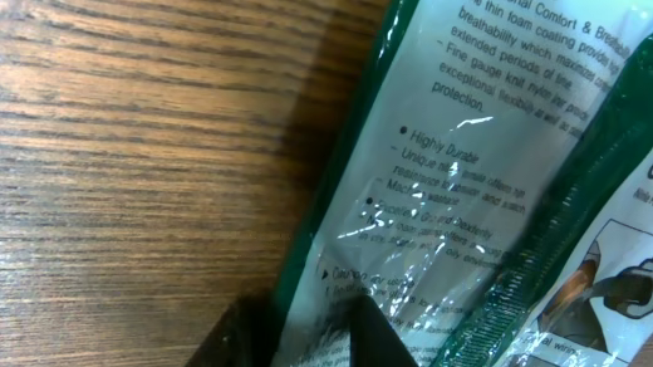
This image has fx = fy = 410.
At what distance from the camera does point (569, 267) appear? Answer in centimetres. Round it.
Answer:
12
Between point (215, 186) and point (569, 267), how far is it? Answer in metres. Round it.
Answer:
0.10
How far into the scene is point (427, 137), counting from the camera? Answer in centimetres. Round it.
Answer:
9
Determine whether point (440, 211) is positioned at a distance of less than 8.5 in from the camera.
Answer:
Yes
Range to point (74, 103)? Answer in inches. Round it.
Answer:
3
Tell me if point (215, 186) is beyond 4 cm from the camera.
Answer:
Yes
